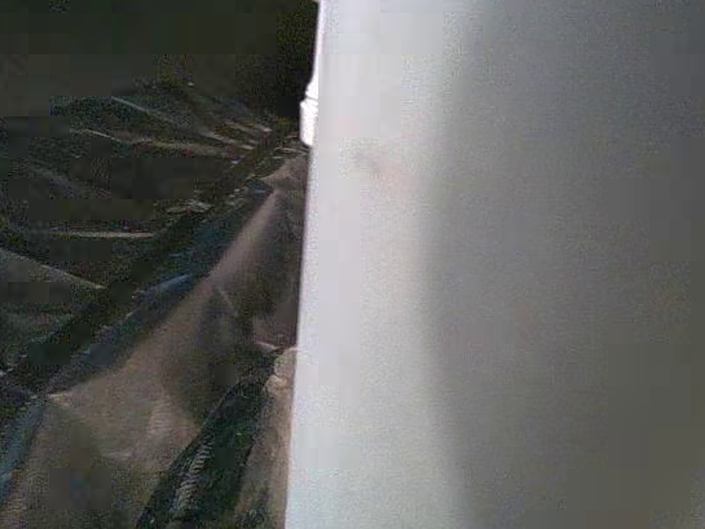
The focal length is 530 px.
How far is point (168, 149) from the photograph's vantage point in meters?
0.370

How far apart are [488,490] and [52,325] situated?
0.195 m

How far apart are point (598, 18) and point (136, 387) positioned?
183 mm

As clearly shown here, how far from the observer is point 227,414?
0.264ft

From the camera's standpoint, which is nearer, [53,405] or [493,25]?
[493,25]

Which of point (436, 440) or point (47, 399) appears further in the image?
point (47, 399)

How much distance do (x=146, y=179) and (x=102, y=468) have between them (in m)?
0.212

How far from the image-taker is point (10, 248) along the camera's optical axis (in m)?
0.233

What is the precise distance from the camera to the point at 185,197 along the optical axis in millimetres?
319

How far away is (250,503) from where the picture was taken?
0.064 metres

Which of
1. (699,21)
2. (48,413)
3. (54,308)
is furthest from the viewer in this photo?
(54,308)

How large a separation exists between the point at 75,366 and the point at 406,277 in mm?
171

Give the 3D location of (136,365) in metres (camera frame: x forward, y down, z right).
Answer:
(0.193, 0.037, -0.079)

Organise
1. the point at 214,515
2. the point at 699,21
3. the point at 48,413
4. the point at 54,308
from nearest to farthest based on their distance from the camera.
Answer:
the point at 699,21, the point at 214,515, the point at 48,413, the point at 54,308

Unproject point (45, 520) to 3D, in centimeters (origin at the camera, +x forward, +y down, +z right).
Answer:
(13.9, 6.9, -8.2)

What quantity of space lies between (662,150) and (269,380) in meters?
0.069

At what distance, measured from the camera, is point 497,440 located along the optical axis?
53 millimetres

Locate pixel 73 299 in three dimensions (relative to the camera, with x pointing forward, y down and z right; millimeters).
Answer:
(216, 14, -114)

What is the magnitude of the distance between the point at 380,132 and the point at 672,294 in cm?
3.0

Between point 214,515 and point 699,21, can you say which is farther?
point 214,515

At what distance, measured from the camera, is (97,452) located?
6.27 inches

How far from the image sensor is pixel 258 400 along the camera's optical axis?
0.079 m

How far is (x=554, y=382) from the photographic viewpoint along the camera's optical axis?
0.170ft
